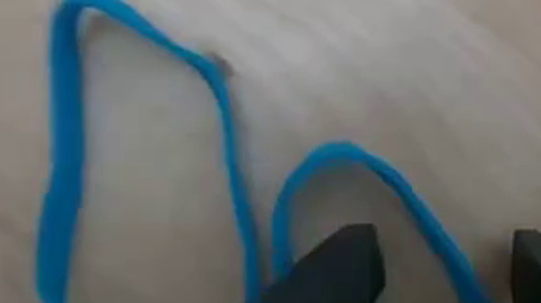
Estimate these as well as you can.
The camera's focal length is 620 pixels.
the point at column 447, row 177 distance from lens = 4 inches.
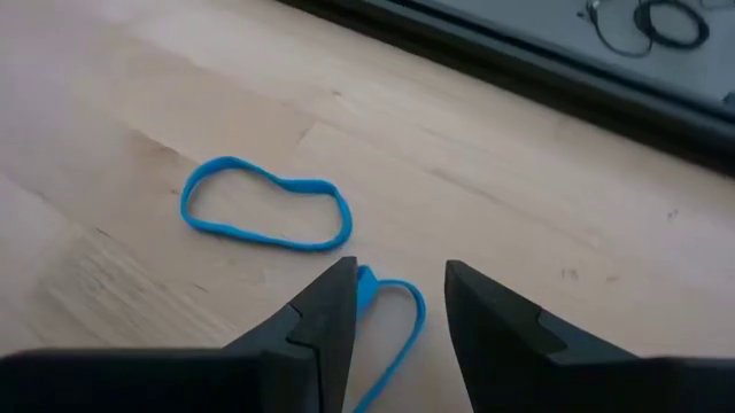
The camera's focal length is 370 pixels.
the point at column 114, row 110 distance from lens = 7 inches.
